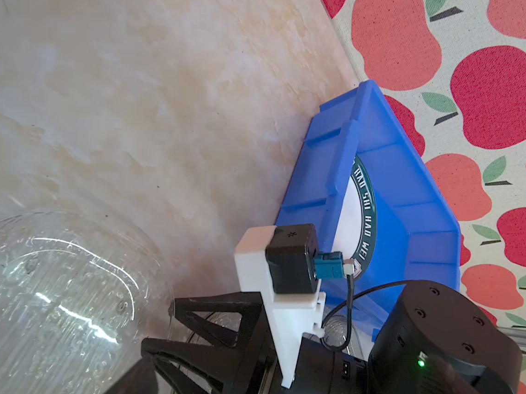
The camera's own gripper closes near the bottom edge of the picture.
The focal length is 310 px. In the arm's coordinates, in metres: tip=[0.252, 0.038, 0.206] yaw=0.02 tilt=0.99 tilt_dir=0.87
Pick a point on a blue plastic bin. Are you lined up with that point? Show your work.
Blue plastic bin: at (357, 128)
Spot straight below the gripper: (96, 311)
Gap right in the image ≈ 0.208 m
Gap up in the image ≈ 0.168 m
Image right, in the arm's axes = (cos(yaw), sin(yaw)) = (cos(0.02), sin(0.02)) = (1.000, 0.020)
Image up, in the arm's axes = (-sin(yaw), cos(yaw)) = (-0.020, 1.000)
Move = gap right * image right + gap up * image up = 0.208 * (1.000, 0.020) + 0.168 * (-0.020, 1.000) = (0.205, 0.172) m
Goal = tip + move = (0.252, 0.038) + (0.205, 0.172) = (0.457, 0.210) m
Length of the move = sqrt(0.205^2 + 0.172^2) = 0.268 m
Lined up (within 0.02 m)? 0.268 >= 0.02, so no
